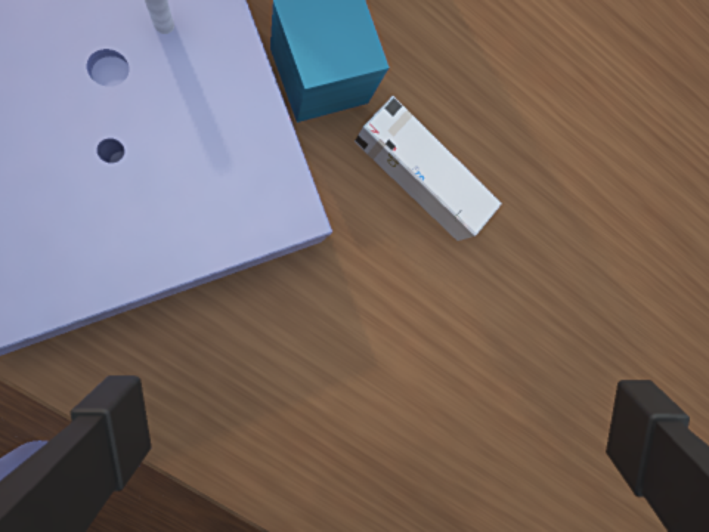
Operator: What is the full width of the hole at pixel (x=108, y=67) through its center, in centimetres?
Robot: Approx. 1.2 centimeters
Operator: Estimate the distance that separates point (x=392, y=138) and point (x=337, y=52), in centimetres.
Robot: Approx. 3.6 centimeters
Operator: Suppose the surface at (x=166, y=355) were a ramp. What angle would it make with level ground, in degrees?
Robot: Approx. 0 deg
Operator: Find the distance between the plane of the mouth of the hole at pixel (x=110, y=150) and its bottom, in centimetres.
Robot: Approx. 1.4 centimeters
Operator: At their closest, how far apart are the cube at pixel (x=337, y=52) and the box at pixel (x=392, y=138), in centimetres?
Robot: Approx. 0.6 centimeters
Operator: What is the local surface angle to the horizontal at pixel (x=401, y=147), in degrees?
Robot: Approx. 1 deg
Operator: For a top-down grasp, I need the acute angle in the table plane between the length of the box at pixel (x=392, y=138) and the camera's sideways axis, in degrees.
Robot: Approx. 41 deg
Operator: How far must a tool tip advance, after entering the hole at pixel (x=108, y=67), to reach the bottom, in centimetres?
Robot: Approx. 0.5 centimeters
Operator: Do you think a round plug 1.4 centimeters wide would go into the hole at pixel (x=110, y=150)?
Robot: No
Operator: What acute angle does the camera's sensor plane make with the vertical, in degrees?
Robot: Approx. 77 deg
